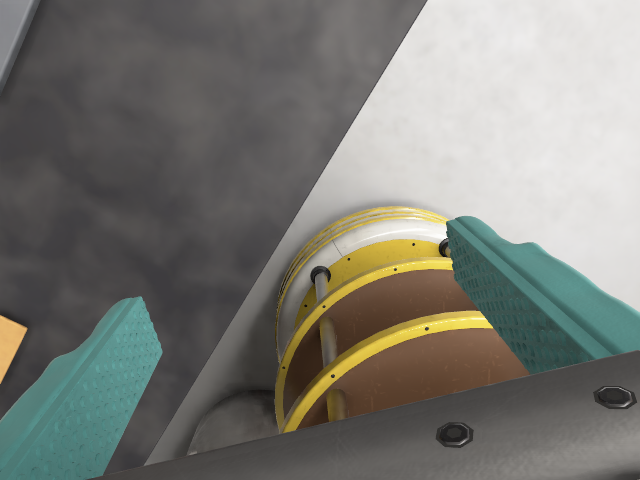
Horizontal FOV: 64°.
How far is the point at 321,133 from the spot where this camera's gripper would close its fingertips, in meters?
0.194

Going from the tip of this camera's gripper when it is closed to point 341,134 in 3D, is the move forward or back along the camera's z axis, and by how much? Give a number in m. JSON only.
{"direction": "forward", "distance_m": 0.171}

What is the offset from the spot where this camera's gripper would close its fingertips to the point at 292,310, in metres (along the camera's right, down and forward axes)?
(-0.057, 0.148, 1.009)

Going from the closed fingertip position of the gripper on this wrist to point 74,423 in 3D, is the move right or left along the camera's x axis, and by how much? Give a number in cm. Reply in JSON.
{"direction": "left", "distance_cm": 5.2}

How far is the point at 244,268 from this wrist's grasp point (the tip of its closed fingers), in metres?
0.203

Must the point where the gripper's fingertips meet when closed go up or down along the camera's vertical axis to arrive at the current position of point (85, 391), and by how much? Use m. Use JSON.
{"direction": "down", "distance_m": 0.022}

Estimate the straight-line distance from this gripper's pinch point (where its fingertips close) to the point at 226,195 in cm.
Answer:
19.6

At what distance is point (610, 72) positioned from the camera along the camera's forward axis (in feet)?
4.133

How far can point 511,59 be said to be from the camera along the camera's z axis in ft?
4.067

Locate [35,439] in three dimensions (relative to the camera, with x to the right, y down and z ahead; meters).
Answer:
(-0.061, 0.043, 0.109)

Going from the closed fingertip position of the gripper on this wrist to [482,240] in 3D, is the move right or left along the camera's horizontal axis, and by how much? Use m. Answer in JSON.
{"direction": "right", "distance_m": 0.056}

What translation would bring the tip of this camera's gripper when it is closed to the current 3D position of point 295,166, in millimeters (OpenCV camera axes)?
(-10, -70, 176)

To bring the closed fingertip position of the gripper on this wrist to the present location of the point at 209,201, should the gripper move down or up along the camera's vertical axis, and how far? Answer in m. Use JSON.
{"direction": "up", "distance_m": 0.045}

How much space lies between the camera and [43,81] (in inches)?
13.24

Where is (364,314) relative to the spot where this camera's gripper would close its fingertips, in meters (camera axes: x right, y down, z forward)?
(0.089, 0.120, 0.752)

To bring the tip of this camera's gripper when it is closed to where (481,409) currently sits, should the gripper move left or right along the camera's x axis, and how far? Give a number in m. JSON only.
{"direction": "right", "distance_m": 0.029}

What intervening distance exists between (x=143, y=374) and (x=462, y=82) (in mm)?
1234

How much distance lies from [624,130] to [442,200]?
493 millimetres

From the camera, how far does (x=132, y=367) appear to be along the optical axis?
16.2 cm

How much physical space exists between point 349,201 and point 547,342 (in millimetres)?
1223
